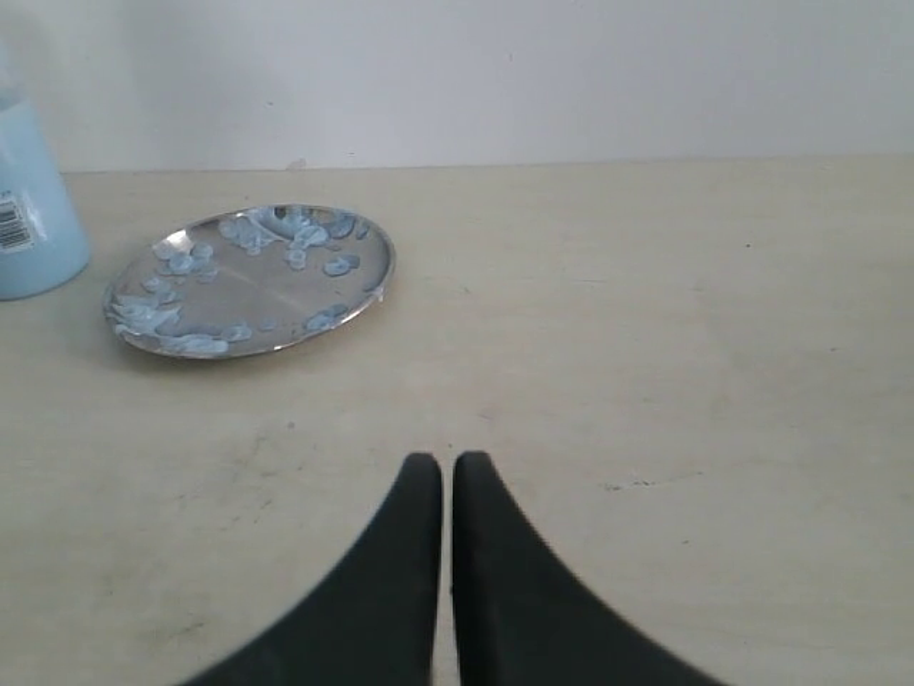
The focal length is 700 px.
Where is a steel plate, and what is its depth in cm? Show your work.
Pixel: (252, 280)
Opposite edges: (105, 311), (395, 253)
Span in the image = √((395 - 105)² + (311 - 253)²) = 296 px
True span ≈ 19.6 cm
Depth = focal length · true span / span in the image = 700 · 19.6 / 296 = 46.4 cm
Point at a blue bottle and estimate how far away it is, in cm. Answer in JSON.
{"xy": [32, 215], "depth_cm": 49.4}
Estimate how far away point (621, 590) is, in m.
0.292
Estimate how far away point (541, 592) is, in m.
0.076
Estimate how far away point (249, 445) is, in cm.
37.7
